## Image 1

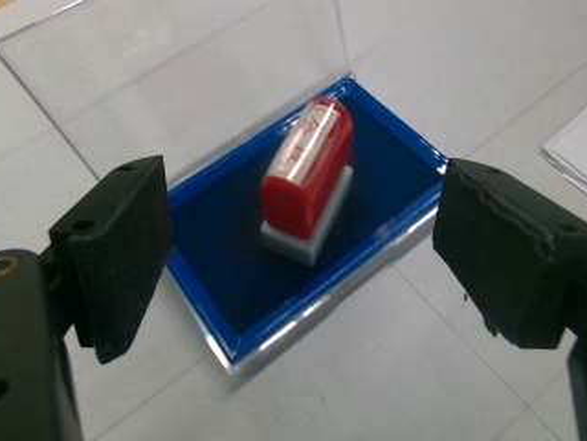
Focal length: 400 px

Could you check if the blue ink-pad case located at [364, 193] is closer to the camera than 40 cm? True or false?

true

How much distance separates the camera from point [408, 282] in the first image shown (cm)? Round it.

18 cm

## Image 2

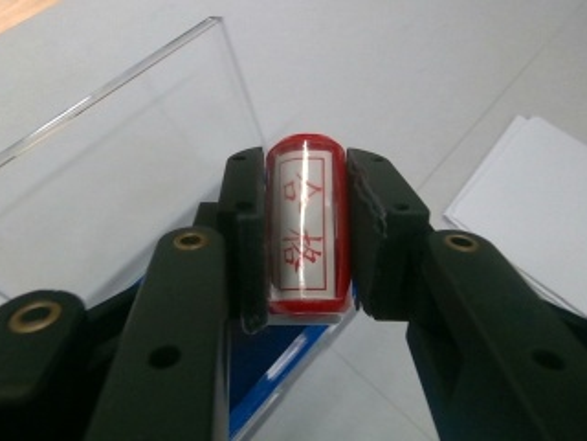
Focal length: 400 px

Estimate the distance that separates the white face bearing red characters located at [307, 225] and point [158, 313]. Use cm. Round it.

5 cm

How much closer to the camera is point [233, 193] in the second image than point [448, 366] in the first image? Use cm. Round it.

7 cm

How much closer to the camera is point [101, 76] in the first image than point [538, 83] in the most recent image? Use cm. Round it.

10 cm

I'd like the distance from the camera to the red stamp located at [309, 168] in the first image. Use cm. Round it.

14 cm

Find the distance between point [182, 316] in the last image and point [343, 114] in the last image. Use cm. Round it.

23 cm

